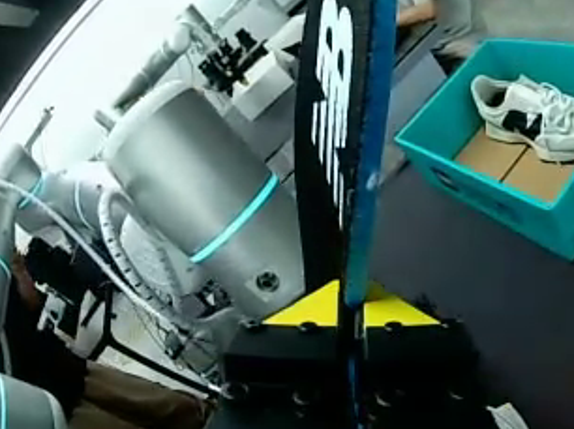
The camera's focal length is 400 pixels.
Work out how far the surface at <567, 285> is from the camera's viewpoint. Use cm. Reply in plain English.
From the viewpoint of this photo, the surface at <567, 285> is 43.7 cm away.
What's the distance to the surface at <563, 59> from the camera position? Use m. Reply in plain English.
Looking through the camera, the surface at <563, 59> is about 0.512 m away.
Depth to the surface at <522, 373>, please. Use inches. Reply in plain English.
The distance from the camera to the surface at <522, 373> is 16.6 in.
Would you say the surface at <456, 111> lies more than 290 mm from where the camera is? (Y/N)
Y.
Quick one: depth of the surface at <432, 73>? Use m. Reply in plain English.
The range from the camera to the surface at <432, 73> is 1.285 m.
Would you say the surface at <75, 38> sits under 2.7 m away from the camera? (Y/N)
N.
